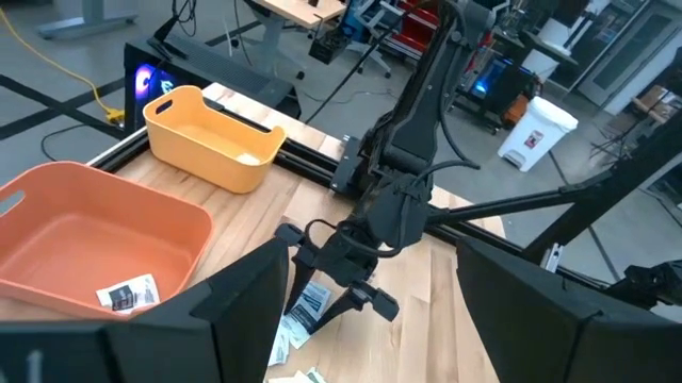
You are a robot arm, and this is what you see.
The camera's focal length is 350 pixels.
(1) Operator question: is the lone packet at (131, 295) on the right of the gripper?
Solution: No
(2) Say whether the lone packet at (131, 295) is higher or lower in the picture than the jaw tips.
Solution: Lower
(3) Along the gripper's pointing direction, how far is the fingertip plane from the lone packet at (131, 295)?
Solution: 8.9in
